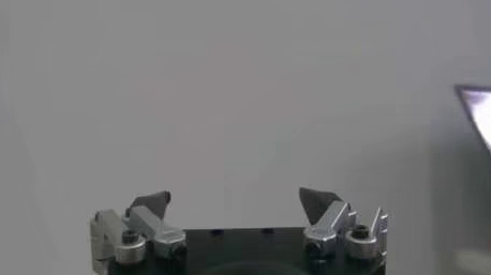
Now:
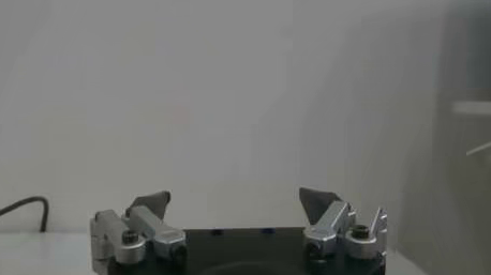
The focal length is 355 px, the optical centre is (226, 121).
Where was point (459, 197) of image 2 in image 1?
out of view
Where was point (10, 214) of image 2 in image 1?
out of view
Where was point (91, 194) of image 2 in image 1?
out of view
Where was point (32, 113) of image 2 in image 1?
out of view
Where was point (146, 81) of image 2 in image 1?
hidden
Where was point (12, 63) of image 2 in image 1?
out of view
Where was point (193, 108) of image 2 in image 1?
hidden
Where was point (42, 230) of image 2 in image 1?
out of view
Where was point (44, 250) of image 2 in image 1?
out of view
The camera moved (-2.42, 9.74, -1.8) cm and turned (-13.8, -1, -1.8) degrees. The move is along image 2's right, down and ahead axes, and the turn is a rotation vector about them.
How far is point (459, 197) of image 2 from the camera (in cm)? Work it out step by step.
Same point in image 1: out of view, so can't triangulate
Depth by eye ≈ 63.3 cm
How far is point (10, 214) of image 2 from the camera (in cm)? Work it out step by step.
Same point in image 1: out of view, so can't triangulate
Depth by eye ≈ 52.3 cm
